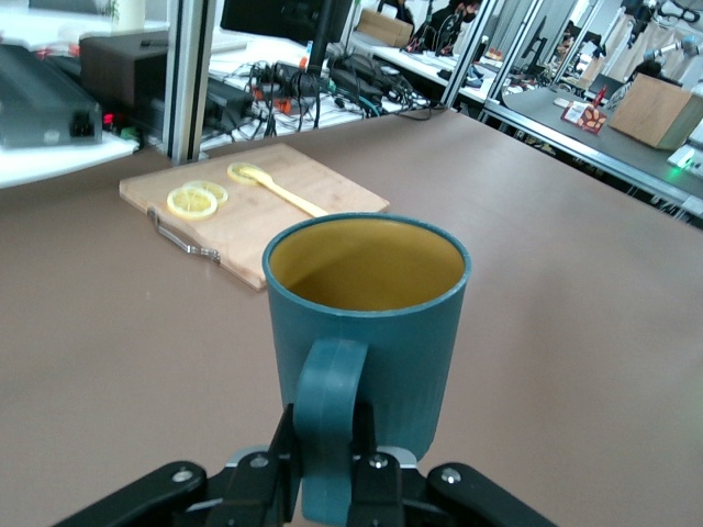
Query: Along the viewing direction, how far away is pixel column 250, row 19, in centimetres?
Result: 99.3
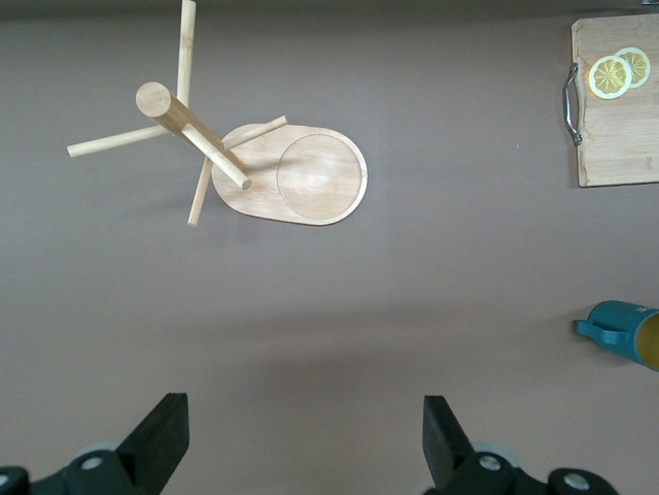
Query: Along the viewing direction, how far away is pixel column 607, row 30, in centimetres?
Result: 56.1
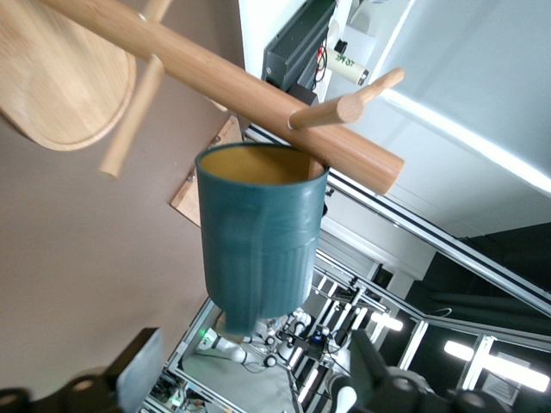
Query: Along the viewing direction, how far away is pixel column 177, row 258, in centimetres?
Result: 96.0
